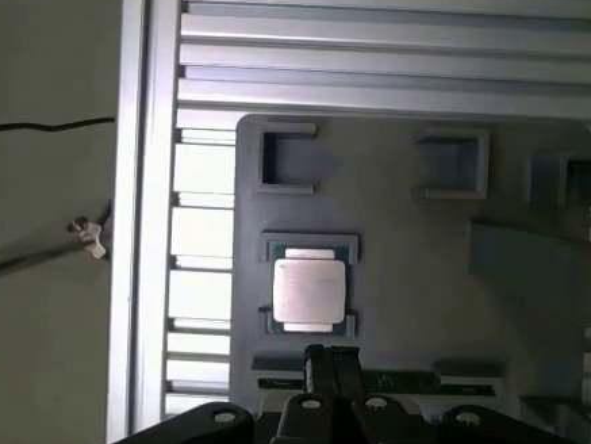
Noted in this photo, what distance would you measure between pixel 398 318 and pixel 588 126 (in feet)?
0.55

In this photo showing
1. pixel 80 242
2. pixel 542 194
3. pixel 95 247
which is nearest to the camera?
pixel 542 194

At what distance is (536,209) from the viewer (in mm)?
325

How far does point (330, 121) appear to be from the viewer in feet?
1.06

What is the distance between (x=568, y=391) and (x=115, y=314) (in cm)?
28.6

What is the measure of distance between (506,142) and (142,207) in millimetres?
228

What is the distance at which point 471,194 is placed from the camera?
0.29 metres

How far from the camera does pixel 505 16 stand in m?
0.32

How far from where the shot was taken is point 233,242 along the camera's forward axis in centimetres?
32.7

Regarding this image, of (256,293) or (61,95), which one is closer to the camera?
(256,293)

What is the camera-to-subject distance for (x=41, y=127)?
1155 millimetres

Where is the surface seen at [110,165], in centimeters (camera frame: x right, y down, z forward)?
(-40.3, -12.2, 115.3)

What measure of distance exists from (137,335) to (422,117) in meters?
0.23

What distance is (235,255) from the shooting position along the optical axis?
1.073 ft

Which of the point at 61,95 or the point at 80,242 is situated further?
the point at 61,95

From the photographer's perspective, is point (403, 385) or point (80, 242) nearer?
point (403, 385)

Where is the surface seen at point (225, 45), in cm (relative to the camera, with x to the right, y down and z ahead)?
(-4.3, -10.9, 32.6)

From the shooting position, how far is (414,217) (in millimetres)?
325

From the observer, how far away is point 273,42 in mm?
327

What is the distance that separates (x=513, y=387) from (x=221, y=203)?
214 mm

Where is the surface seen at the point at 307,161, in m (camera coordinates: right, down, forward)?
(0.007, -0.037, 0.324)

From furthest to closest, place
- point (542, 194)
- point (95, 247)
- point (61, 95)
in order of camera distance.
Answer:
1. point (61, 95)
2. point (95, 247)
3. point (542, 194)

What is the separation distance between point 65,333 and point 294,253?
1028mm
